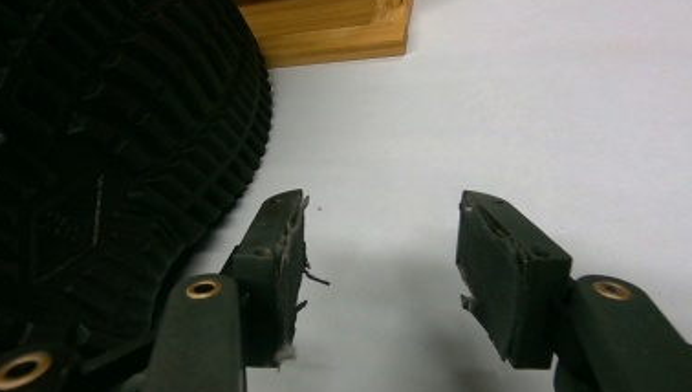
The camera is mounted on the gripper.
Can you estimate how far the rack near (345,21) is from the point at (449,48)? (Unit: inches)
2.8 inches
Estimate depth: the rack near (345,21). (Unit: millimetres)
242 millimetres
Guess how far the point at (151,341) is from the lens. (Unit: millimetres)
63 millimetres
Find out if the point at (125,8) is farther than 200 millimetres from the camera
no
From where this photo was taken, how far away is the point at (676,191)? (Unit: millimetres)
129 millimetres
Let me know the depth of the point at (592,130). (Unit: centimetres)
15.2 centimetres
